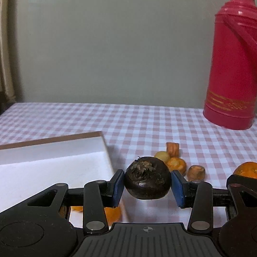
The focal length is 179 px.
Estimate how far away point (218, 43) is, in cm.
37.9
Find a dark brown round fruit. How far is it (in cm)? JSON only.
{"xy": [147, 180], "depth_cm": 13.3}
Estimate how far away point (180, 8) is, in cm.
42.7
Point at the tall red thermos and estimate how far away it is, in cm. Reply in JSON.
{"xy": [240, 65], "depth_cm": 35.9}
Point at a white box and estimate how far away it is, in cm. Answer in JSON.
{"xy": [35, 166], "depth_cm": 28.1}
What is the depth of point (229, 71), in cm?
38.0
